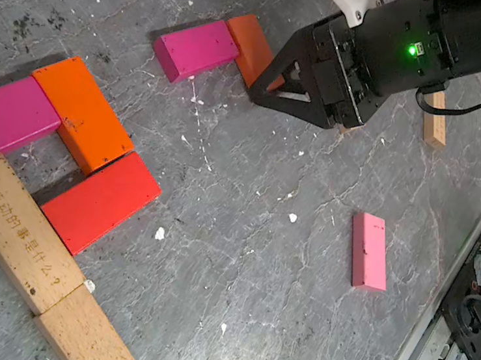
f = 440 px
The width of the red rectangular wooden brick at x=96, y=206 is 2.9cm.
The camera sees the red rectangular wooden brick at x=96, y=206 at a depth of 23.6cm.
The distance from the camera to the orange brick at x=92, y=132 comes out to 24.6cm.
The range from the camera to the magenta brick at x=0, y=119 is 21.7cm.
